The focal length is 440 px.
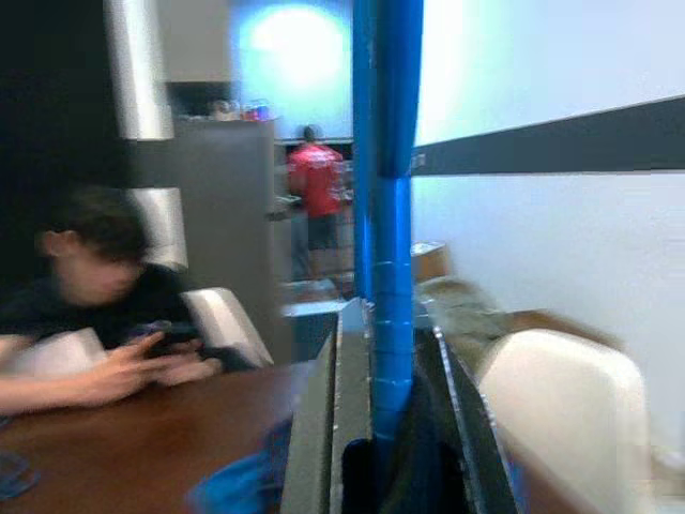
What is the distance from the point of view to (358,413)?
2.90 inches

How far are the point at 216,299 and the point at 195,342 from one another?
1.680 ft

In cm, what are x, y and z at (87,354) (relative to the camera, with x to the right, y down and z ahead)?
(-53.9, 19.9, 89.7)

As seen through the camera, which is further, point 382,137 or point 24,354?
point 24,354

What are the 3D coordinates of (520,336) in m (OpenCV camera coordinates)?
(0.334, 0.151, 0.843)

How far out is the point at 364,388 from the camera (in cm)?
7.8

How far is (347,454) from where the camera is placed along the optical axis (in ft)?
0.23

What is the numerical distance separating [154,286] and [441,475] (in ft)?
3.48

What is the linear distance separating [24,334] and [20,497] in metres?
0.40

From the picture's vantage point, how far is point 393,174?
6.7cm

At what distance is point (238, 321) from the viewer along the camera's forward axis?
4.400 ft

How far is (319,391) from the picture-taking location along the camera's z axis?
7.8 centimetres

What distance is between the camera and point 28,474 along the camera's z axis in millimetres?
619

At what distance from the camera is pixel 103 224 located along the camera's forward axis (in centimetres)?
82.1

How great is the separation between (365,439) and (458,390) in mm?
19

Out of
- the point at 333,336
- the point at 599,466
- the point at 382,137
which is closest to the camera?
the point at 382,137

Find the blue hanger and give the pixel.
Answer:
(387, 215)

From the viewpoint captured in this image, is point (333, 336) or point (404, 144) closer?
point (404, 144)
